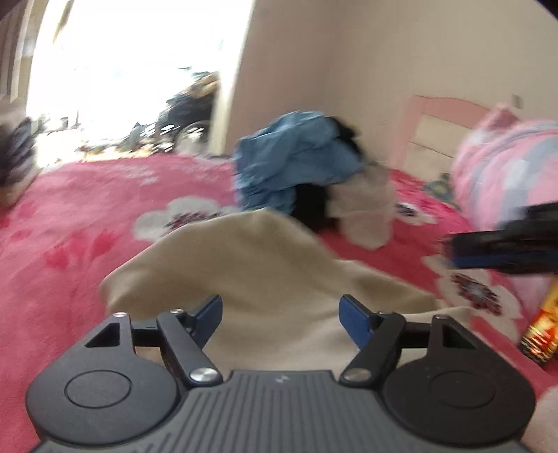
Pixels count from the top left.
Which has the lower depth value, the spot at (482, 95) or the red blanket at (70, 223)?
the red blanket at (70, 223)
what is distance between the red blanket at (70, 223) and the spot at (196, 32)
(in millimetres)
3372 millimetres
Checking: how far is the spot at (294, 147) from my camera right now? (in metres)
0.445 metres
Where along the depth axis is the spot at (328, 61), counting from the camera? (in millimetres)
1699 millimetres
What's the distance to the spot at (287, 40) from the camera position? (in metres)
1.477 metres
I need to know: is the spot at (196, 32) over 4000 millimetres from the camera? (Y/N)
N
